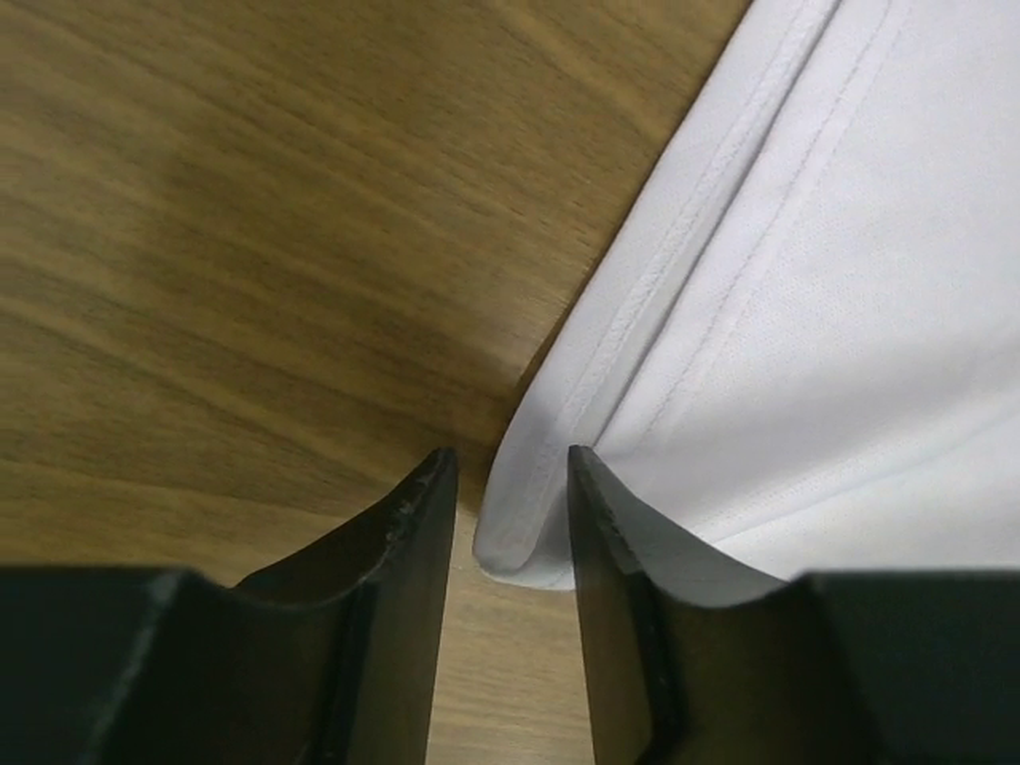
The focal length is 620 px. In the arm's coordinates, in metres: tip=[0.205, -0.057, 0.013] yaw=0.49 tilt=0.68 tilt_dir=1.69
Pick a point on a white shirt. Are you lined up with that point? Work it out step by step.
White shirt: at (829, 287)
Spot straight below the gripper: (502, 448)
Offset right in the picture ~ 0.094 m
Offset up in the picture ~ 0.035 m
Picture right, in the arm's axes = (cos(yaw), sin(yaw)) = (cos(0.49), sin(0.49)) = (0.882, 0.471)
Picture up, in the arm's axes = (-sin(yaw), cos(yaw)) = (-0.471, 0.882)
Move = offset right * picture right + offset up * picture up = 0.094 * (0.882, 0.471) + 0.035 * (-0.471, 0.882) = (0.066, 0.075) m
Target = tip + move = (0.205, -0.057) + (0.066, 0.075) = (0.271, 0.018) m
Length of the move = sqrt(0.066**2 + 0.075**2) = 0.100 m
Lined up (within 0.02 m)? 0.100 >= 0.02, so no
